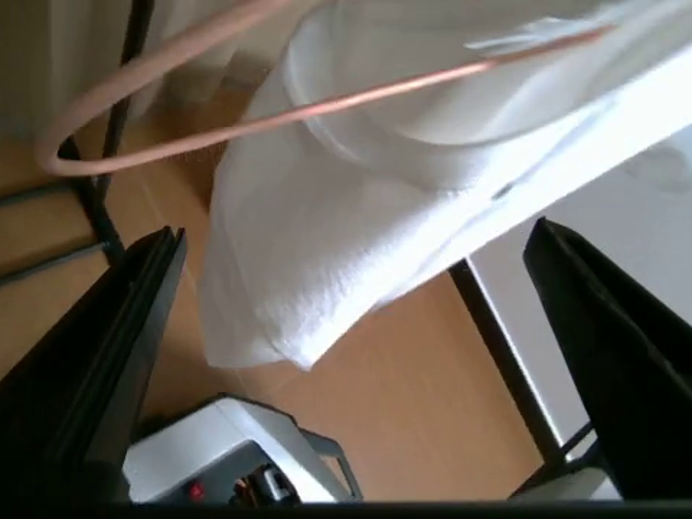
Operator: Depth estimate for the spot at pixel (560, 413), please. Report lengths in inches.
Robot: 61.5
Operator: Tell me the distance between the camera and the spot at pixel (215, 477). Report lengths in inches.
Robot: 33.9
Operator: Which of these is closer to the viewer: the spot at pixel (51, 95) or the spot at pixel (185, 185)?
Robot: spot at pixel (51, 95)
